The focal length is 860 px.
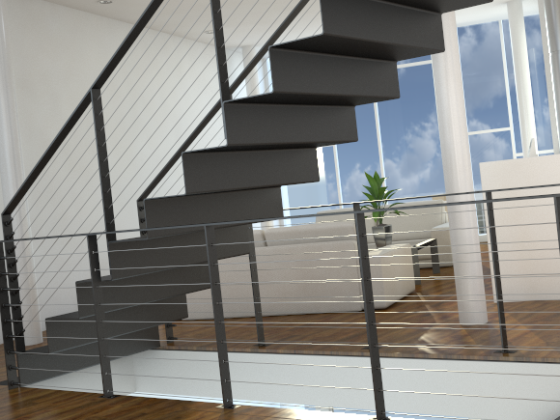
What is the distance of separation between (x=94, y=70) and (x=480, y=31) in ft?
14.8

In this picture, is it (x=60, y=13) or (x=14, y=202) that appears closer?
(x=14, y=202)

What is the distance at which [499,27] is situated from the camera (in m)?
9.24

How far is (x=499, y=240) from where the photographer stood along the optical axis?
505 cm

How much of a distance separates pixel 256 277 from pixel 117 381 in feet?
3.58

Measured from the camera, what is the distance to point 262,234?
222 inches

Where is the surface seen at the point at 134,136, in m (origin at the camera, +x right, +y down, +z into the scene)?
(-1.25, -0.64, 7.45)

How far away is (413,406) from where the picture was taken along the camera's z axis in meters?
3.91

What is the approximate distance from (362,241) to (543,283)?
2.48 metres

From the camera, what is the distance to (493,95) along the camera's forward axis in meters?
9.34

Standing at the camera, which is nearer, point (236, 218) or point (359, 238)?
point (359, 238)

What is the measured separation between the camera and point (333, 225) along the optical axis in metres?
5.43

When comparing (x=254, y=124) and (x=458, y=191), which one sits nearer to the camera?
(x=254, y=124)

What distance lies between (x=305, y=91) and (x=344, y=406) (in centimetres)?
168

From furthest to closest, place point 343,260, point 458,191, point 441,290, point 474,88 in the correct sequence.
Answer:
point 474,88 → point 441,290 → point 343,260 → point 458,191

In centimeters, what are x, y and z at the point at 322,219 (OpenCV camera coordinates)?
(42, 9, 830)

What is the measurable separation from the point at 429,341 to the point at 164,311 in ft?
4.67

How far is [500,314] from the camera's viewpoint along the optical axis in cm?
369

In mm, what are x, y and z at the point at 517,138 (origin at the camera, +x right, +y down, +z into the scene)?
(2601, -783, 9274)

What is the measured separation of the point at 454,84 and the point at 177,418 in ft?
7.40

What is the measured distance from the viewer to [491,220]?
3.69 meters

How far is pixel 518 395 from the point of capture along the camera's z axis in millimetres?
3597

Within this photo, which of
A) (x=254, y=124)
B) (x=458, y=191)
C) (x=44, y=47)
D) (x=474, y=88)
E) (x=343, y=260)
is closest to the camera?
(x=254, y=124)
